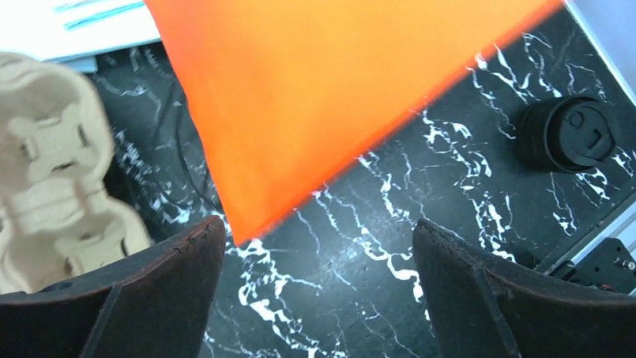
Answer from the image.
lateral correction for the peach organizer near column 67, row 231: left
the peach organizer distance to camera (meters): 0.270
